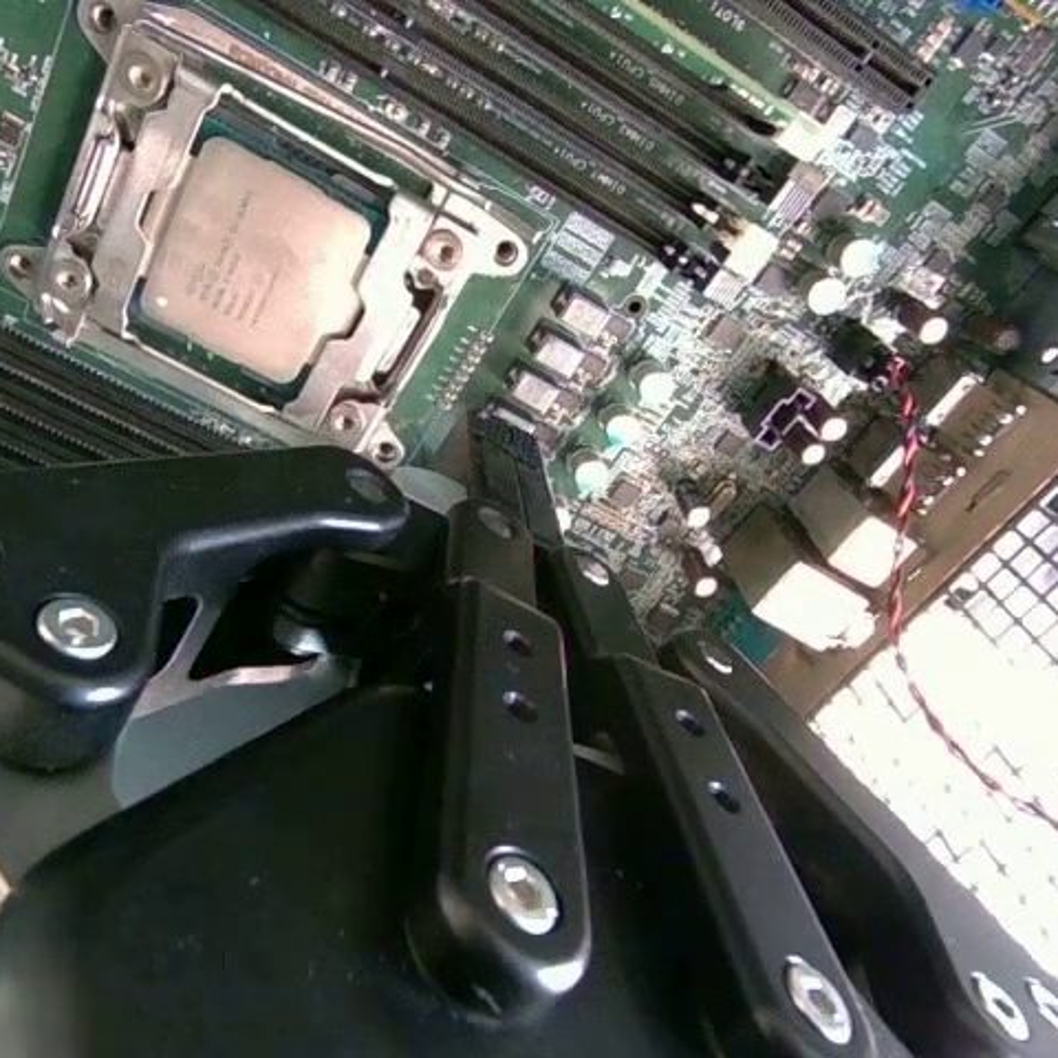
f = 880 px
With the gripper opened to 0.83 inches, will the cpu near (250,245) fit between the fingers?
No.
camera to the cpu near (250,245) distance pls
7.3 inches.
